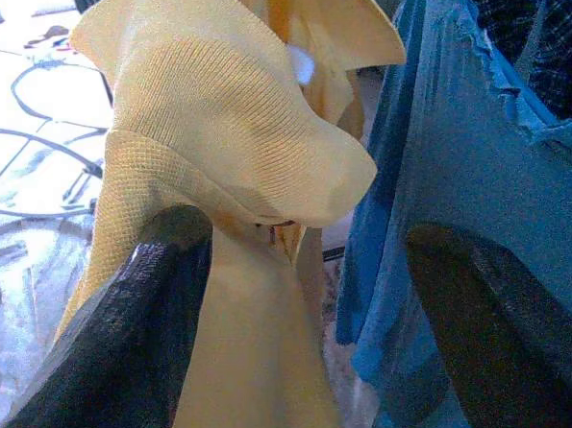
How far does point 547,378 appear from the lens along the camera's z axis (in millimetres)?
60

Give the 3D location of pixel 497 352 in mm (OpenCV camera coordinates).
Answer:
(36, 24, 67)

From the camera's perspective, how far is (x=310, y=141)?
11.8cm

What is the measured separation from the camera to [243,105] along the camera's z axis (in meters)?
0.11

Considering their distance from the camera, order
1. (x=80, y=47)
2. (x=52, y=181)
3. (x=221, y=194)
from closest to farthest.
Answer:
(x=221, y=194) → (x=80, y=47) → (x=52, y=181)

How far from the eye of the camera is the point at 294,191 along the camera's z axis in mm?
124

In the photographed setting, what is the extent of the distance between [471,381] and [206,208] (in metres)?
0.08

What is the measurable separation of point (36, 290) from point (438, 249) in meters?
1.05

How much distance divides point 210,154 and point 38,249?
3.568ft

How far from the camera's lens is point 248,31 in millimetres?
114

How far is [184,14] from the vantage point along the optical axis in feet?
0.36

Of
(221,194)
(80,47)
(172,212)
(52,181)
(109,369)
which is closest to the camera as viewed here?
(109,369)

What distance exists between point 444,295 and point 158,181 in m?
0.07

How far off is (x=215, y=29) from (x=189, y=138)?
3.1 centimetres

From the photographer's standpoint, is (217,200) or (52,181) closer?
(217,200)

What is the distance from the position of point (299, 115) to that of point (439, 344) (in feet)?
0.23

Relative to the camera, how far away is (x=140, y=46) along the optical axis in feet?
0.35

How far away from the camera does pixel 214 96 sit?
4.11 inches

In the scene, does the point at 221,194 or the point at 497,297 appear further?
the point at 221,194

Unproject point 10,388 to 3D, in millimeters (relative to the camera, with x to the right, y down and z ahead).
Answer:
(-538, 340, 767)

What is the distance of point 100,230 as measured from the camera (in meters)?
0.10

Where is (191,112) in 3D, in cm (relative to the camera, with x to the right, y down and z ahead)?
(-2.5, -2.7, 10.4)

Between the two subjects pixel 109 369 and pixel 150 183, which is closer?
pixel 109 369
